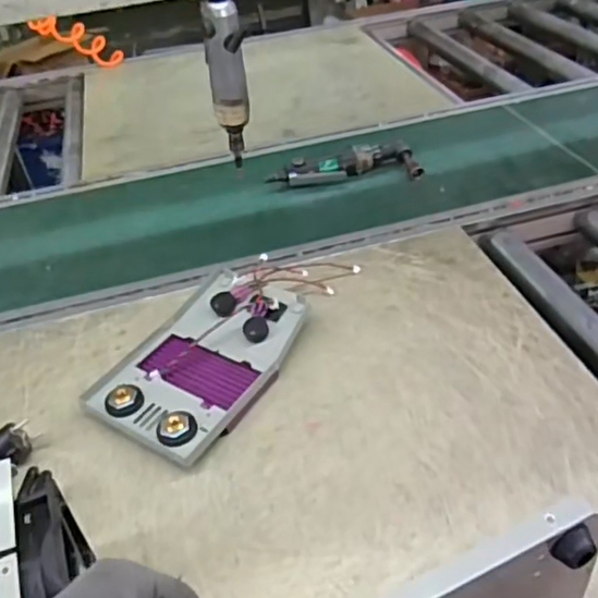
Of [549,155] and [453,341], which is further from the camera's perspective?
[549,155]

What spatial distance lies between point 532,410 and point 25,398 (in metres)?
0.532

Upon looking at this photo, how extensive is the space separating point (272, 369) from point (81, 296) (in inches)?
12.61

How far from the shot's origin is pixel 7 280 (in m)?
0.896

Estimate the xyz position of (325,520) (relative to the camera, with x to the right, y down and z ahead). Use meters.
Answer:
(0.023, 0.189, 0.561)

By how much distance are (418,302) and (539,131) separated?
51.3 centimetres

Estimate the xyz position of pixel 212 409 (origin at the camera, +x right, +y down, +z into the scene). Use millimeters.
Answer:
(-86, 109, 651)

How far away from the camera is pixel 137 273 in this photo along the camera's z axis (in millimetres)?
886

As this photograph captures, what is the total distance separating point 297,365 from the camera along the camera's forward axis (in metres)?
0.707

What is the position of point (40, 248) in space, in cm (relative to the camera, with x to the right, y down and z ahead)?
(-40.7, -8.0, 101.7)

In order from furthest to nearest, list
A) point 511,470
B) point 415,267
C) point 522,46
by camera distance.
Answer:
point 522,46, point 415,267, point 511,470

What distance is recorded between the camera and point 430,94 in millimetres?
1228

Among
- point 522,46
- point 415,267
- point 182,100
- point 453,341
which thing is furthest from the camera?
point 522,46

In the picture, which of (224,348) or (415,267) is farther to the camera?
(415,267)

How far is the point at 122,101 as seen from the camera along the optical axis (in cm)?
138.4

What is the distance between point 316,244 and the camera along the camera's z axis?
2.925 ft

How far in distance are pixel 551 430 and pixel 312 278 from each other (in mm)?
326

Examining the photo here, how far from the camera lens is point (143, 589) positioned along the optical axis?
33.7cm

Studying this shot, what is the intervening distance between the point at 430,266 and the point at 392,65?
2.352ft

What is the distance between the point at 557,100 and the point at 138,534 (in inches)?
39.75

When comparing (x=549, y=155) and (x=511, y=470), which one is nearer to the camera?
(x=511, y=470)

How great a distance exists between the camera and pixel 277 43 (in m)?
1.638

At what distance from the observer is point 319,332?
739mm
